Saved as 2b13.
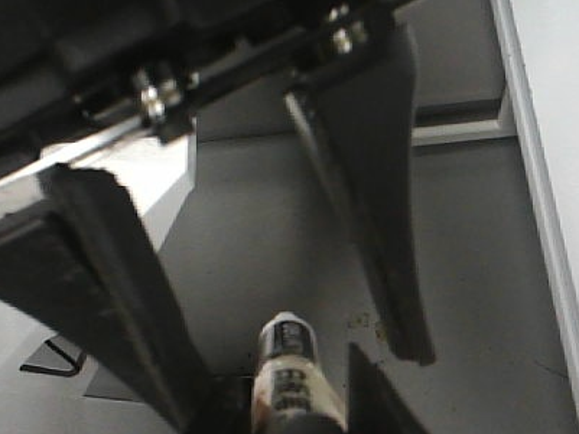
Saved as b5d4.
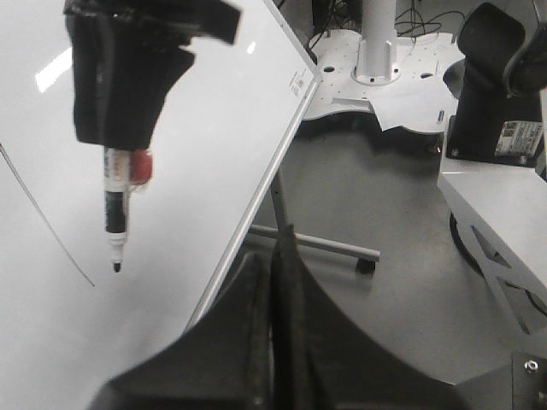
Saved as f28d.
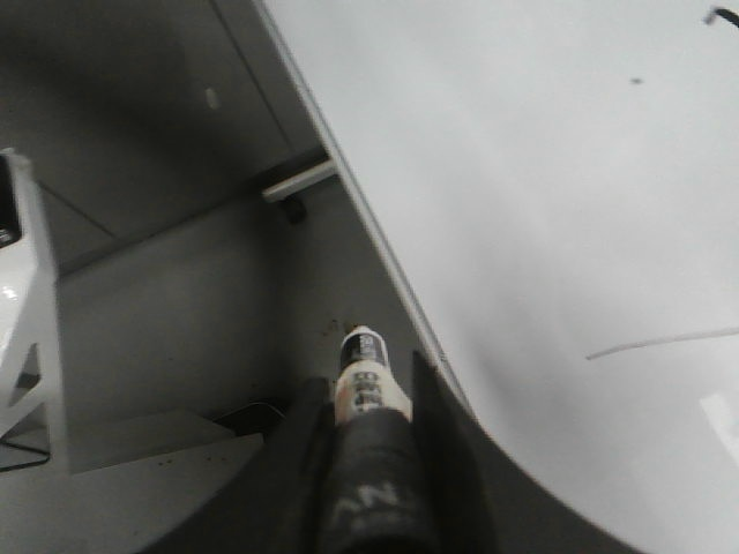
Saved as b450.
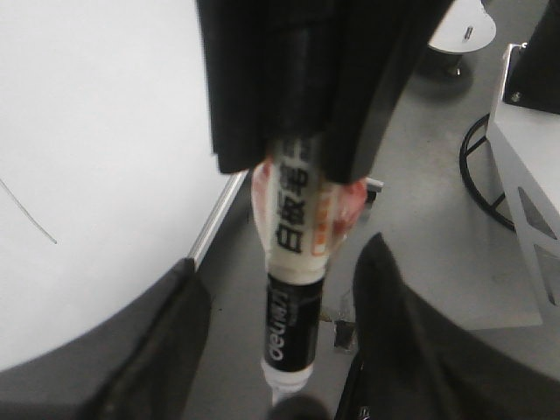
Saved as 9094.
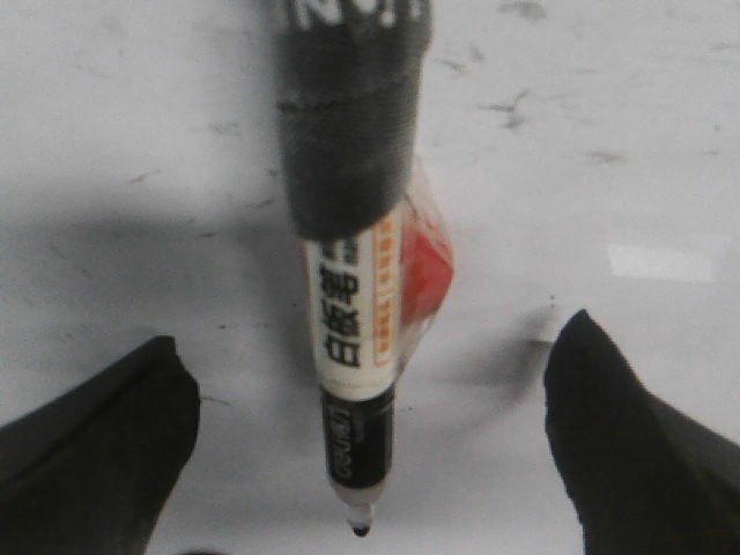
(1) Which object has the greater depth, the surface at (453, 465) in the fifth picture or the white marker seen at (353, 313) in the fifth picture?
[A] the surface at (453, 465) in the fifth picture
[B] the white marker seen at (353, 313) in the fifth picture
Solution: A
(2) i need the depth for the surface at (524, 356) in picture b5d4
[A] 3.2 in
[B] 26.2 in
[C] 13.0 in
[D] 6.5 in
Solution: C
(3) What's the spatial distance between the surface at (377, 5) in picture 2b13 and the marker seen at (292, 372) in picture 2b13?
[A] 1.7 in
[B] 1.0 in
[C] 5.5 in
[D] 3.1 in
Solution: D
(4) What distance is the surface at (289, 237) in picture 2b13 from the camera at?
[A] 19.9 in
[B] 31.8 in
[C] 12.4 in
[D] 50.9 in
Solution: D
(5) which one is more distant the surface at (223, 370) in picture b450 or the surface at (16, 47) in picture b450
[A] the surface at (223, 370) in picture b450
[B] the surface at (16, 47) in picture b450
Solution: A
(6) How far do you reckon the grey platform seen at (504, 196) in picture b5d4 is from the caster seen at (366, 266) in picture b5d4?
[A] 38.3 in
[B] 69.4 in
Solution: A
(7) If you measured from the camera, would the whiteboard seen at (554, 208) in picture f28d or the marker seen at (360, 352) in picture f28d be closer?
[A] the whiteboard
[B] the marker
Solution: B
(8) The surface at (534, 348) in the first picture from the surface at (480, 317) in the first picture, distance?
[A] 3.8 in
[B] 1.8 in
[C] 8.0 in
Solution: A
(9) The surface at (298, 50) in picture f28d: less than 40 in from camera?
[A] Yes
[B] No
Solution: A
